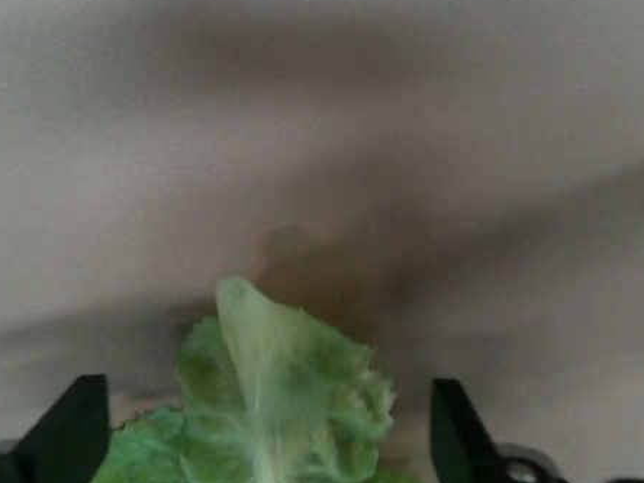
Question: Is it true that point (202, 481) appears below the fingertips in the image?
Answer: Yes.

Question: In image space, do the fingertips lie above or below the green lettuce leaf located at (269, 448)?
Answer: In the image, the fingertips are above the green lettuce leaf located at (269, 448).

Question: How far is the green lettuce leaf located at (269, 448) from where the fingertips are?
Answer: Something like 1.7 centimetres.

